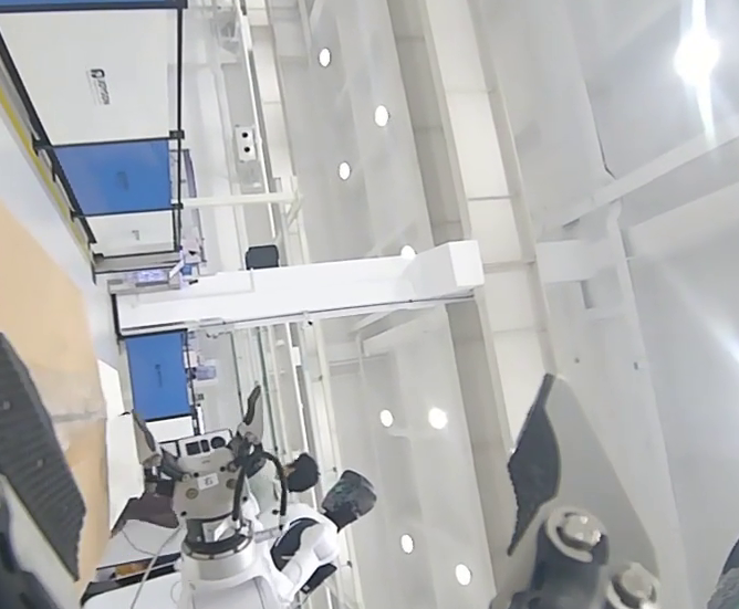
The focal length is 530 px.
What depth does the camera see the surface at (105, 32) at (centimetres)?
Approximately 287.9 centimetres
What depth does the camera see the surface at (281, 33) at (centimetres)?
Approximately 807.2 centimetres
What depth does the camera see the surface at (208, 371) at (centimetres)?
Approximately 746.5 centimetres
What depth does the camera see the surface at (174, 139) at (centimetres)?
Approximately 407.7 centimetres
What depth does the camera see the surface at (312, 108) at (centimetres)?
Approximately 822.3 centimetres
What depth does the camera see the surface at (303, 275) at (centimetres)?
Approximately 689.4 centimetres
